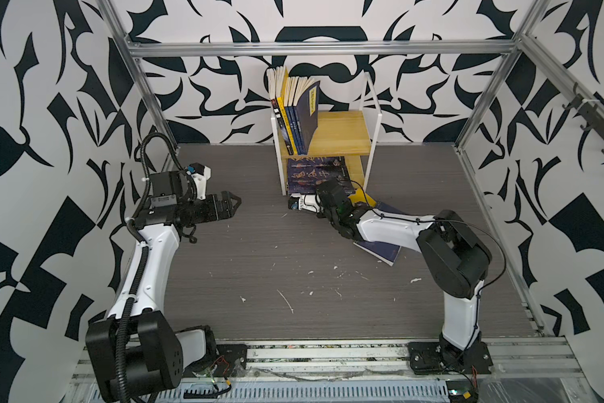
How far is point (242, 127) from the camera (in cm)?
122.1
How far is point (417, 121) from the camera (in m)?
1.22
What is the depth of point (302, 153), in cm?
92.1
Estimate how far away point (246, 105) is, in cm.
114.9
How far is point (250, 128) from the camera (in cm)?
122.8
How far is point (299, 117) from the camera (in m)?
0.83
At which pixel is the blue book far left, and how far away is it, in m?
(295, 93), 0.822 m
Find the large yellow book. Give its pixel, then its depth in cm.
(281, 99), 77.8 cm
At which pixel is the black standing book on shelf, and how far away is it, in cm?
(273, 88), 79.2 cm
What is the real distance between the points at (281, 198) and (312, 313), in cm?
39.3
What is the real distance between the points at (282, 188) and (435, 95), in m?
0.66
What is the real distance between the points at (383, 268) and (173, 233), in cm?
62.1
